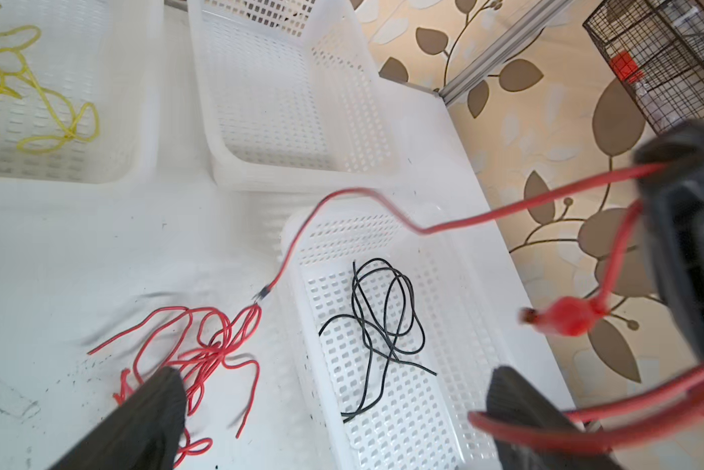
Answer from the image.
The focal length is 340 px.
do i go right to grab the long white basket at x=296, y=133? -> no
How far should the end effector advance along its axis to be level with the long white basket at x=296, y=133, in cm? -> 42.1
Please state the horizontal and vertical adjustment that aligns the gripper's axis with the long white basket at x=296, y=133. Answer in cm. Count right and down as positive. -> (-5.5, 5.9)
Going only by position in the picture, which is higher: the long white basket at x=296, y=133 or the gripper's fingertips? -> the long white basket at x=296, y=133
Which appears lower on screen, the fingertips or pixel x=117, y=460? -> pixel x=117, y=460
